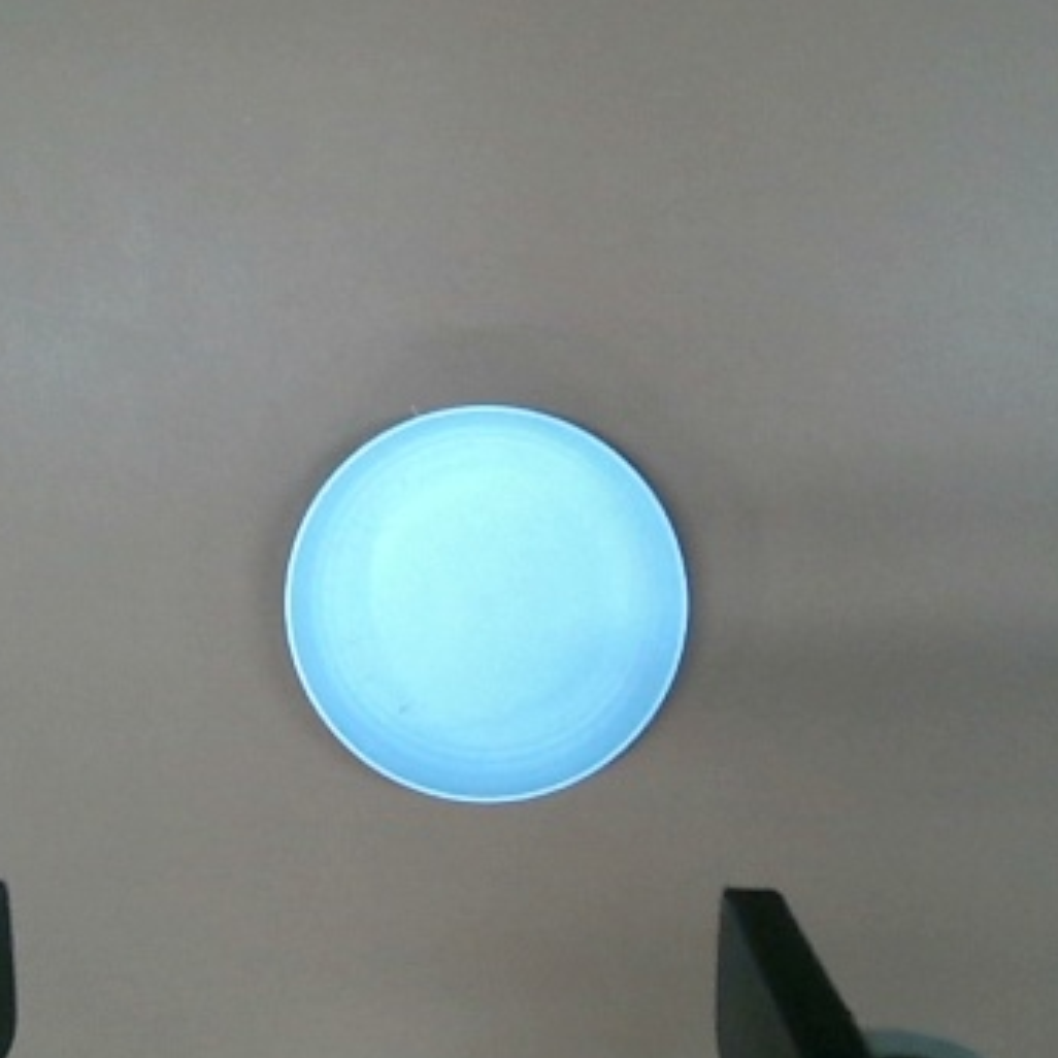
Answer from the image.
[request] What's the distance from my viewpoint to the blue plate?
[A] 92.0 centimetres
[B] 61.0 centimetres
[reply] B
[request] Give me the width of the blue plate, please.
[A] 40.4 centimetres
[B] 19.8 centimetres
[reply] B
